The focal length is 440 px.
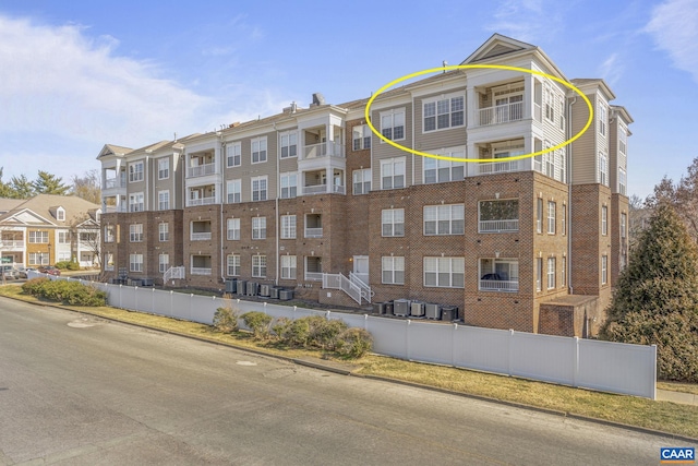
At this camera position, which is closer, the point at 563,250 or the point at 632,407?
the point at 632,407

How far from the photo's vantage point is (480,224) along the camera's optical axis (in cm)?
2231

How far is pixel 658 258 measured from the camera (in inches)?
673

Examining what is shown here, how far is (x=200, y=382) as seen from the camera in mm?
13844

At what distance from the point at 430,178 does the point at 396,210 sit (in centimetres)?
299

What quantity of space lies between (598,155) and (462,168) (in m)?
8.27

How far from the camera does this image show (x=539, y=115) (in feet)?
72.7

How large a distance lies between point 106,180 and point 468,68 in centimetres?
3955

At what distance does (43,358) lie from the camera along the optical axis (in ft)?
54.2

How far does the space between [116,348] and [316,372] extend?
916 centimetres

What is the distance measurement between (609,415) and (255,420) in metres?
8.83

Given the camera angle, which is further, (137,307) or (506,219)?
(137,307)

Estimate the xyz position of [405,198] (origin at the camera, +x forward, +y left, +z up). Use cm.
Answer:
(2692, -342, 212)

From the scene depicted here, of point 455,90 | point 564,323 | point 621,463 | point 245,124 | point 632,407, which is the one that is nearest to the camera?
point 621,463

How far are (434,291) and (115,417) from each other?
17.5m

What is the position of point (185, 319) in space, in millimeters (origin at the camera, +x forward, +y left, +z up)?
(24797, 9141, -4830)

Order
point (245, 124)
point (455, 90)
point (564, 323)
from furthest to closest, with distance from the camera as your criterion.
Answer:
point (245, 124) > point (455, 90) > point (564, 323)

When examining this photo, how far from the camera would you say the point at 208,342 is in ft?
65.6

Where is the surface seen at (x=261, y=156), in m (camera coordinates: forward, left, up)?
(35.09, 6.97, 6.06)

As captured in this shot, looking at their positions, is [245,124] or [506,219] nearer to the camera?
[506,219]

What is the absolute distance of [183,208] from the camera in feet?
132

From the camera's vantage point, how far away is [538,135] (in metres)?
21.8

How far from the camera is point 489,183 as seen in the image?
72.3ft
